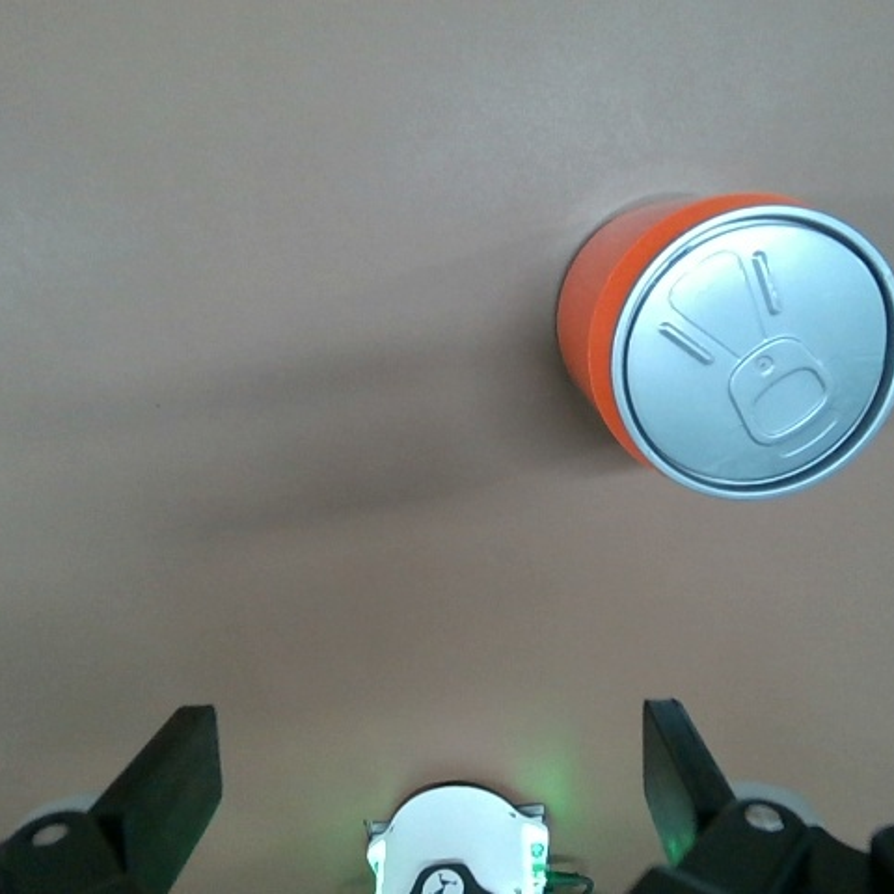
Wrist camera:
Q1. The grey lid is the target. How far do I shift sideways and vertically to align? A rough figure will do. Tell me briefly.
A1. Approximately 17 centimeters to the right and 9 centimeters up.

Q2. How far must you still advance to be level with the grey lid? A rough figure will do. Tell me briefly.
A2. Roughly 24 centimeters.

